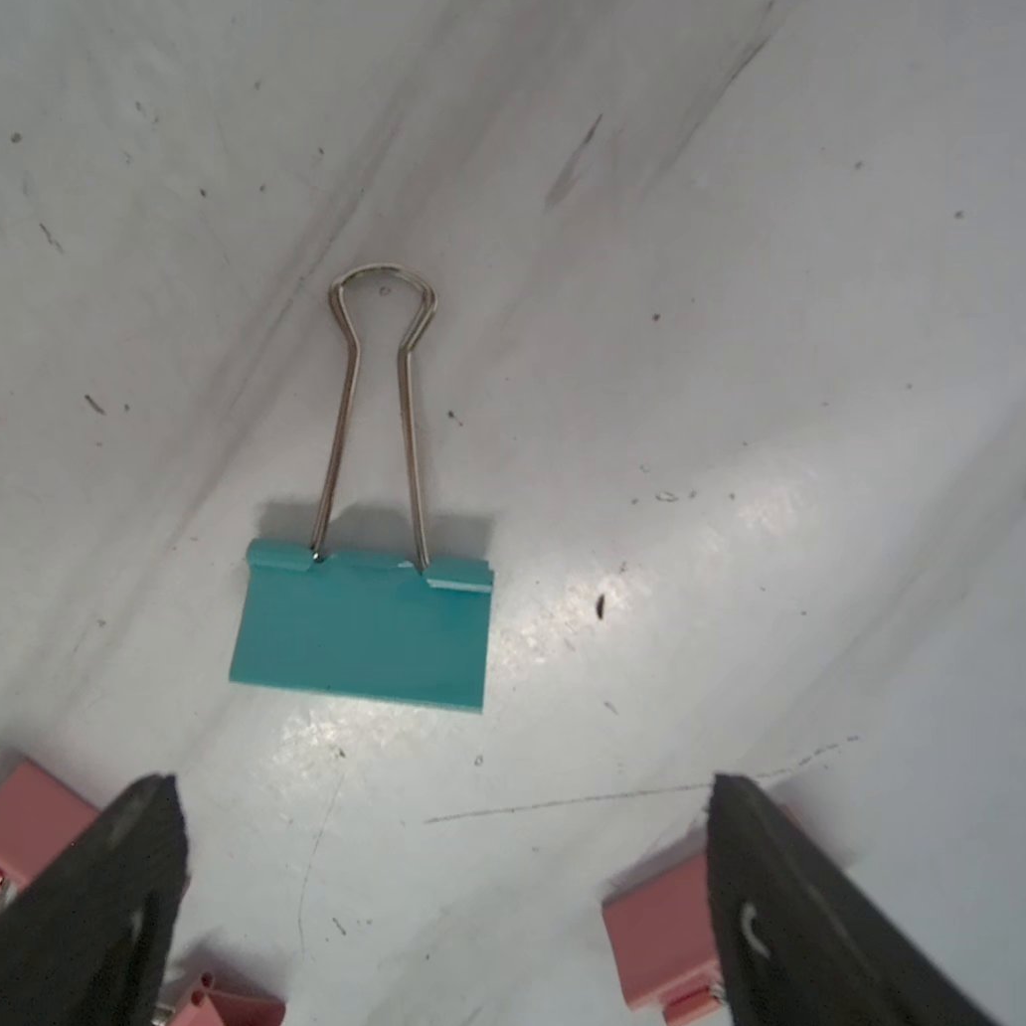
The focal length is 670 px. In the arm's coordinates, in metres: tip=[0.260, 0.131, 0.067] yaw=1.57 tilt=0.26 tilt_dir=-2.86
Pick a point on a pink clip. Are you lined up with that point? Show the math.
Pink clip: at (657, 919)
Where the gripper would land: (463, 669)
Gap right in the image ≈ 0.044 m
Gap up in the image ≈ -0.060 m
Image right, in the arm's axes = (cos(yaw), sin(yaw)) = (cos(1.57), sin(1.57)) = (0.001, 1.000)
Image up, in the arm's axes = (-sin(yaw), cos(yaw)) = (-1.000, 0.001)
Move = gap right · image right + gap up · image up = 0.044 · (0.001, 1.000) + (-0.060) · (-1.000, 0.001) = (0.060, 0.044) m
Goal = tip + move = (0.260, 0.131) + (0.060, 0.044) = (0.320, 0.175) m
Length of the move = √(0.060² + 0.044²) = 0.074 m
Lined up (within 0.02 m)? 0.074 ≥ 0.02, so no
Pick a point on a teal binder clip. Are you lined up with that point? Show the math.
Teal binder clip: at (365, 624)
Where the gripper would land: (463, 669)
Gap right in the image ≈ -0.020 m
Gap up in the image ≈ 0.006 m
Image right, in the arm's axes = (cos(yaw), sin(yaw)) = (cos(1.57), sin(1.57)) = (0.001, 1.000)
Image up, in the arm's axes = (-sin(yaw), cos(yaw)) = (-1.000, 0.001)
Move = gap right · image right + gap up · image up = -0.020 · (0.001, 1.000) + 0.006 · (-1.000, 0.001) = (-0.006, -0.020) m
Goal = tip + move = (0.260, 0.131) + (-0.006, -0.020) = (0.254, 0.111) m
Length of the move = √((-0.006)² + (-0.020)²) = 0.021 m
Lined up (within 0.02 m)? 0.021 ≥ 0.02, so no
